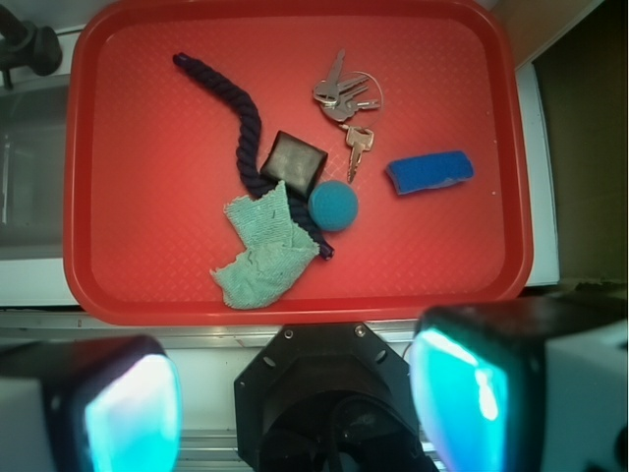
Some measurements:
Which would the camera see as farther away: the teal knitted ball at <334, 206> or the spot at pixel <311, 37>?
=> The spot at pixel <311, 37>.
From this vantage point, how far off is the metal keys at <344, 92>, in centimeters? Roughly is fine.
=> Close to 29 centimeters.
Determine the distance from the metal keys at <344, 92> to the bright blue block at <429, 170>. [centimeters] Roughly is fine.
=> Somewhere around 11 centimeters.
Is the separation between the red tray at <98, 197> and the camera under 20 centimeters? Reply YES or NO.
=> NO.
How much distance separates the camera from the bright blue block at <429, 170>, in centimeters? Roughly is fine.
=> Looks like 28 centimeters.
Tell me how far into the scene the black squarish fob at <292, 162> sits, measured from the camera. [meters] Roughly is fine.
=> 0.27 meters.
